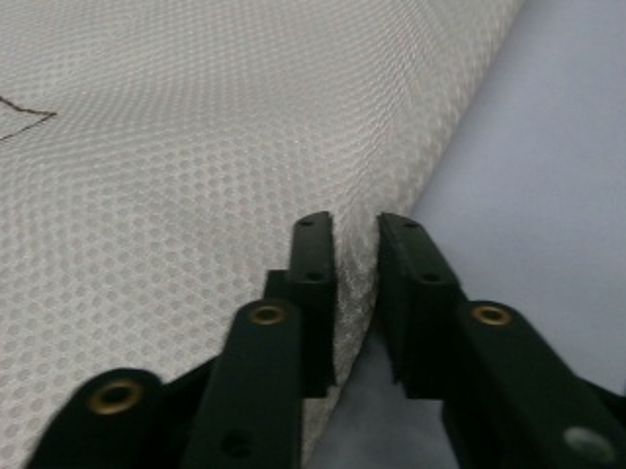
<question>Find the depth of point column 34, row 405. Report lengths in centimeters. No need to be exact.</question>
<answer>9</answer>
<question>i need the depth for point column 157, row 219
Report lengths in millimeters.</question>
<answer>110</answer>
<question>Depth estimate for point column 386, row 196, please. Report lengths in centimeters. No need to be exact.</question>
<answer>11</answer>
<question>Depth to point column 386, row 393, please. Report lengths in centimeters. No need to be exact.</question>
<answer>10</answer>
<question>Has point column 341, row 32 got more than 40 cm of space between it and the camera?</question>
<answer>no</answer>
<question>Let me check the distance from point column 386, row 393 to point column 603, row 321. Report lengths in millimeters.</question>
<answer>60</answer>
